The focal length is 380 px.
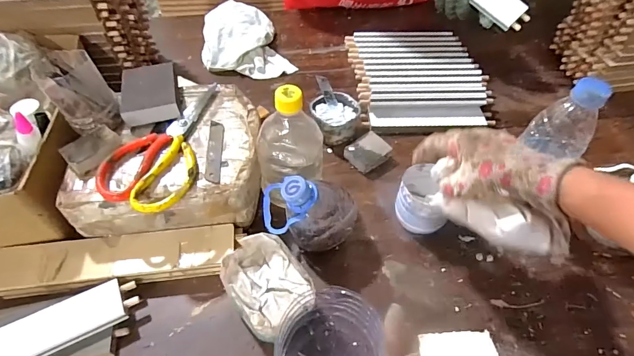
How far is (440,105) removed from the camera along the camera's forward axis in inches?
25.48

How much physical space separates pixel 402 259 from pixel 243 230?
21.2cm

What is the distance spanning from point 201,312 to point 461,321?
306 mm

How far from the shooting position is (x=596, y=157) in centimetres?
60.3

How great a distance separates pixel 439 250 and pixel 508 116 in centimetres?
31.1

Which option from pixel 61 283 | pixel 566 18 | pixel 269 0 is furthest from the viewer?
pixel 269 0

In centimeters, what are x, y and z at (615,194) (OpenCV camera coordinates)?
(22.4, 1.3, 28.4)

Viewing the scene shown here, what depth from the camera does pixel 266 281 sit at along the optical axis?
1.392ft

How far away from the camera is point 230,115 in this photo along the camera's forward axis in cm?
51.1

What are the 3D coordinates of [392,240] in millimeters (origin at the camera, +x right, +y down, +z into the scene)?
(100, 84, 504)

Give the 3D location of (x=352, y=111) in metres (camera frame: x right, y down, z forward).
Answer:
(0.057, -0.108, 0.606)

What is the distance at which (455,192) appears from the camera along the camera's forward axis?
1.207 feet

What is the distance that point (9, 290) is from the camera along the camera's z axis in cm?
44.2

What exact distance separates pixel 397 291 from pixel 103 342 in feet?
1.106

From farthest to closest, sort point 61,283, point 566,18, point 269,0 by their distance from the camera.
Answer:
point 269,0 → point 566,18 → point 61,283

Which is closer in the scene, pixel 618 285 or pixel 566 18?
pixel 618 285

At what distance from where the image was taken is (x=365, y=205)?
0.541m

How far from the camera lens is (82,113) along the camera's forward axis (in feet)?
1.515

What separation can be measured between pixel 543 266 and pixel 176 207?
0.465m

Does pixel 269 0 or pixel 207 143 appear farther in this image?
pixel 269 0

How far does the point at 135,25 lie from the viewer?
66.3cm

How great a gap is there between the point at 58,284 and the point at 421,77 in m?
0.618
